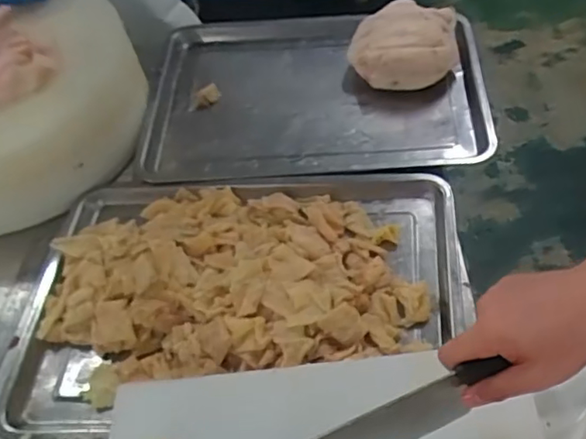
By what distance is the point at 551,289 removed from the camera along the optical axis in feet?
1.21

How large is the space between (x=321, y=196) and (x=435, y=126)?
0.21 metres

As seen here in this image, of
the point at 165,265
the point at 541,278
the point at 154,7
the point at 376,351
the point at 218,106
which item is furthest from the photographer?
the point at 154,7

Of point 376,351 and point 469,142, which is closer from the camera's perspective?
point 376,351

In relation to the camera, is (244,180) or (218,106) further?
(218,106)

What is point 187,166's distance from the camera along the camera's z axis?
0.83 meters

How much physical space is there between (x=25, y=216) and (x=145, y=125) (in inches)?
7.65

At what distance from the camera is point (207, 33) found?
1.02 meters

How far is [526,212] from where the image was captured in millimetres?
1648

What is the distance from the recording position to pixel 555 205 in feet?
5.43

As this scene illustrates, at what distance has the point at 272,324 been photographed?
23.98 inches

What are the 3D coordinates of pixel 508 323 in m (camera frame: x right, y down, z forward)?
(0.142, 0.068, 0.364)

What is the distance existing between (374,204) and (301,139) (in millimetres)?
160

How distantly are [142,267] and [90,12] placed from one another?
393 millimetres

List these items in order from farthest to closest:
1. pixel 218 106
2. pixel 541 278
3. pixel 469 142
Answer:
pixel 218 106
pixel 469 142
pixel 541 278

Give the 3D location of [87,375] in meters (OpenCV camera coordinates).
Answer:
(-0.220, 0.172, 0.671)

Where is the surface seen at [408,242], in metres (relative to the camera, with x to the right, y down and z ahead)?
(0.142, 0.029, 0.699)

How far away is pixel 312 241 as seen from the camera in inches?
26.63

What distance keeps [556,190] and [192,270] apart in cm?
137.0

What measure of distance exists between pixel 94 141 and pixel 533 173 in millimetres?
1369

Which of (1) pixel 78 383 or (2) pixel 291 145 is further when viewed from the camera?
(2) pixel 291 145

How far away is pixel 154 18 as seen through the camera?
1.08 m

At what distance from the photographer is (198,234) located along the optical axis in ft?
2.32
